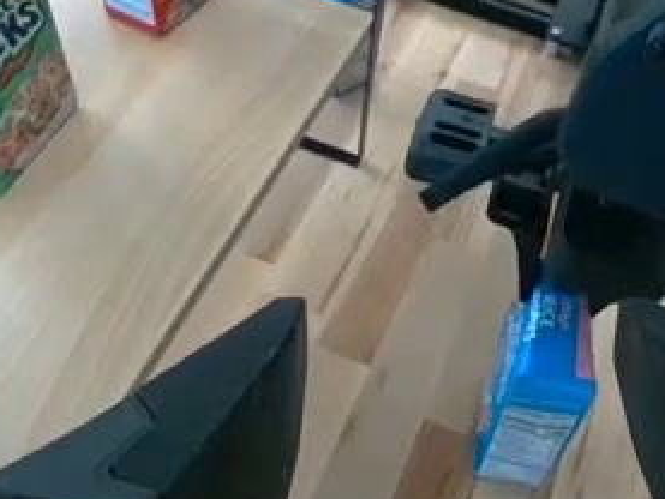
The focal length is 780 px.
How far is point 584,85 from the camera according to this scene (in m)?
0.218

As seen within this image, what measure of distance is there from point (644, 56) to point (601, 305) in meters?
0.205

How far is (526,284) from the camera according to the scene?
390 millimetres

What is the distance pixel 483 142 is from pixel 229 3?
233 mm

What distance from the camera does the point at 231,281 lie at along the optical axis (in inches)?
21.69

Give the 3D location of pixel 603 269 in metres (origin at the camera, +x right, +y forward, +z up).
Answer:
(0.103, 0.288, -0.008)

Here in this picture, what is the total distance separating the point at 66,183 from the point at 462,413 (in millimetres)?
275

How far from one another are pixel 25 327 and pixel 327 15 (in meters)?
0.262

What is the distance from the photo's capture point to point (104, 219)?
0.394 m

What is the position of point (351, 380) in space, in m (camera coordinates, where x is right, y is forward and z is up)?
(0.014, 0.511, -0.084)

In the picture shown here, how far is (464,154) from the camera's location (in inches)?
13.07

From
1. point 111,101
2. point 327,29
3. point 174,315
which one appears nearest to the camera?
point 174,315

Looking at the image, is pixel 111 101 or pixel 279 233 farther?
pixel 279 233

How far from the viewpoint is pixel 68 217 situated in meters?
0.394

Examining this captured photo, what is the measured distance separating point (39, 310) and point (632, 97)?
0.274 m

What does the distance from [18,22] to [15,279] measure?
118 mm

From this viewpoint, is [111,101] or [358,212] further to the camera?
[358,212]

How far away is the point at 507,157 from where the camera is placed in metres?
0.326

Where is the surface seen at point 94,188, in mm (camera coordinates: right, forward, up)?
(-120, 405, 32)

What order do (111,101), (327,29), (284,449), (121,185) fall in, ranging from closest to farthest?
1. (284,449)
2. (121,185)
3. (111,101)
4. (327,29)

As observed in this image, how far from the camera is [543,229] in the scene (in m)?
0.350

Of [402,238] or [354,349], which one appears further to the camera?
[402,238]

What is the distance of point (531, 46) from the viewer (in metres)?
0.708
